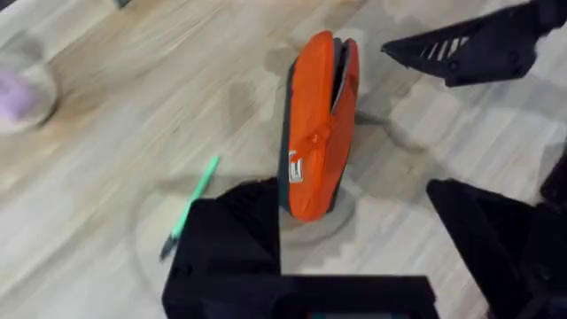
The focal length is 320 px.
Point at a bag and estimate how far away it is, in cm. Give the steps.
Location: (322, 97)
Edge pixels: (308, 220), (328, 31)
Size in the image = sqrt((328 - 308)^2 + (220 - 31)^2) = 190 px
True size: about 22.3 cm
Depth = focal length * true size / size in the image = 320 * 22.3 / 190 = 37.6 cm
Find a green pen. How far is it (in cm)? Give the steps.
Location: (199, 190)
Edge pixels: (161, 260), (218, 156)
Size in the image = sqrt((218 - 161)^2 + (260 - 156)^2) = 119 px
True size: about 14.3 cm
Depth = focal length * true size / size in the image = 320 * 14.3 / 119 = 38.5 cm
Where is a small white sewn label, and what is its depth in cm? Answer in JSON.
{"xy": [296, 173], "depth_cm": 37.2}
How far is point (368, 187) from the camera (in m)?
0.45
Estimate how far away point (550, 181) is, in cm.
48.9
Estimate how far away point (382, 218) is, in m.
0.44
